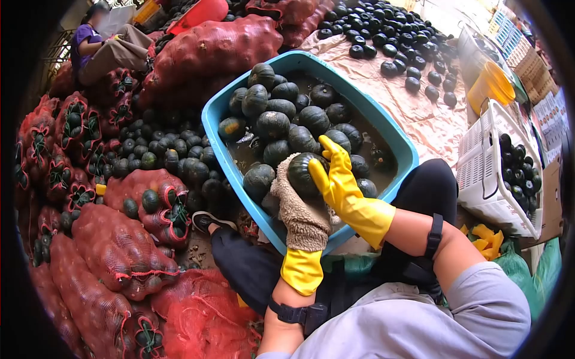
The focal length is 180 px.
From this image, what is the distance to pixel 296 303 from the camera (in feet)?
0.925

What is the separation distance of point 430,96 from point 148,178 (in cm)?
150.8

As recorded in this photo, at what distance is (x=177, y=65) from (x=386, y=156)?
3.202 ft

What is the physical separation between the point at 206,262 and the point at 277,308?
58.0cm

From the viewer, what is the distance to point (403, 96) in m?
0.787

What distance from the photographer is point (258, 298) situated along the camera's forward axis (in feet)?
1.035

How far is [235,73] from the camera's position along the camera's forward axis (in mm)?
849

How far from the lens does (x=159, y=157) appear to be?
28.34 inches

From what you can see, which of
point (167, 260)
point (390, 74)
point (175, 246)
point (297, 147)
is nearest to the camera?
point (297, 147)

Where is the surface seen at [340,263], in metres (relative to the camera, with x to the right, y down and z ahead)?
(0.134, 0.247, 0.470)

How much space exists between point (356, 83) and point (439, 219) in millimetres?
820

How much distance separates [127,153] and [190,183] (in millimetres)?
476

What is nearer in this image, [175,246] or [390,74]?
[175,246]

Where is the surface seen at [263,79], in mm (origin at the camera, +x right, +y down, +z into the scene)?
(-94, -302, 515)

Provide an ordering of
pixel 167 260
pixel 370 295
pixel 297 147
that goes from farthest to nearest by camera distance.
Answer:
pixel 167 260
pixel 297 147
pixel 370 295

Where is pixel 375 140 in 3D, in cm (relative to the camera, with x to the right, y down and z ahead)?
(26.5, -11.6, 54.8)

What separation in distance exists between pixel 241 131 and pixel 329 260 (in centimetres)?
50.0

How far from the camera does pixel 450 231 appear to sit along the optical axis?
222mm

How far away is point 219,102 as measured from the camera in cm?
56.4

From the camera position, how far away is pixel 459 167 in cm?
61.6

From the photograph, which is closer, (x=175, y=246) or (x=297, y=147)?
(x=297, y=147)

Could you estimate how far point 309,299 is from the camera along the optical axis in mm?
301

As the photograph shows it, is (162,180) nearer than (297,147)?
No
